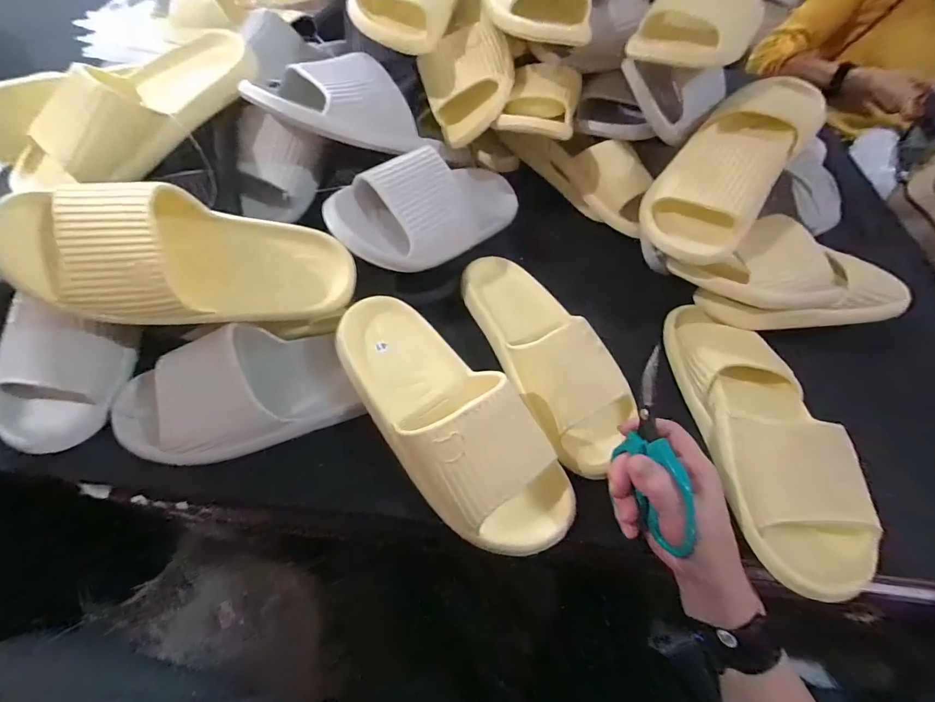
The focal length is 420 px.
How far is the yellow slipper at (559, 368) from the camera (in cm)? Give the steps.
Edges: (471, 262), (605, 477)
True size across the view ≈ 25.7 cm
Size in the image = √((605 − 471)² + (477 − 262)²) = 253 px
Distance from the camera = focal length × true size / size in the image = 420 × 25.7 / 253 = 42.7 cm
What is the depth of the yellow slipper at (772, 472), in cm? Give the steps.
Edges: (695, 305), (825, 602)
True size across the view ≈ 29.5 cm
Size in the image = √((825 − 695)² + (602 − 305)²) = 324 px
Distance from the camera = focal length × true size / size in the image = 420 × 29.5 / 324 = 38.2 cm
